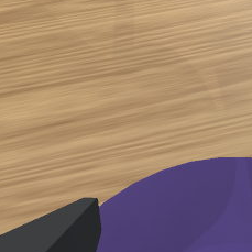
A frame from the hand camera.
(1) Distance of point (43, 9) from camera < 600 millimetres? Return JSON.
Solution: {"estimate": true}
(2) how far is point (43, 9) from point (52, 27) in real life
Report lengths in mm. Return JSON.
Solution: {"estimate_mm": 35}
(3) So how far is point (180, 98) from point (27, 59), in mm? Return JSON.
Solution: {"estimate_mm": 139}
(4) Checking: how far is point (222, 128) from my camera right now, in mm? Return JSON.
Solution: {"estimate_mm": 220}
